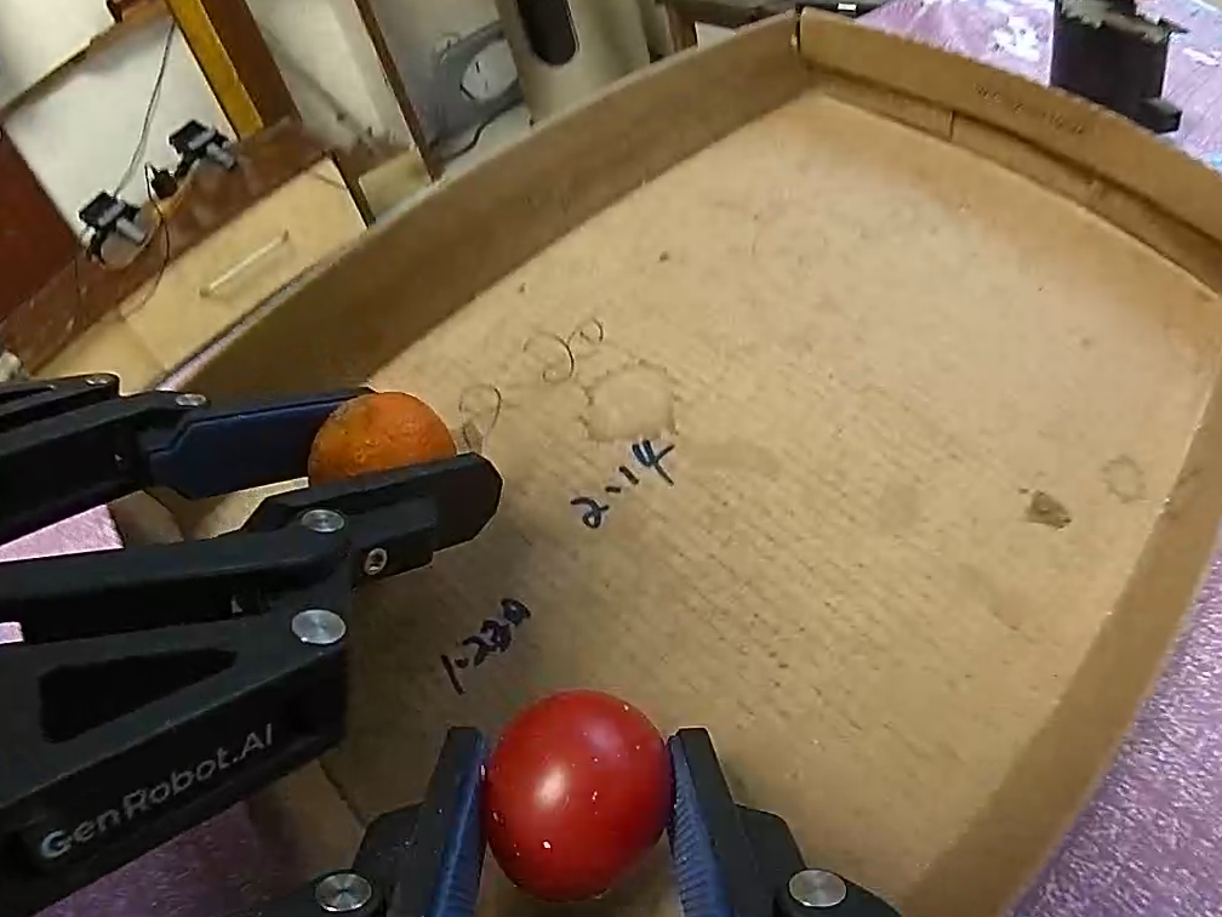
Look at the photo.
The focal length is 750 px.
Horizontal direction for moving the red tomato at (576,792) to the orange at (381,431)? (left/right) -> Left.
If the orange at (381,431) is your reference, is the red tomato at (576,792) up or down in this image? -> Down.
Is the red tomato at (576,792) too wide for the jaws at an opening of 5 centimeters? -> No.
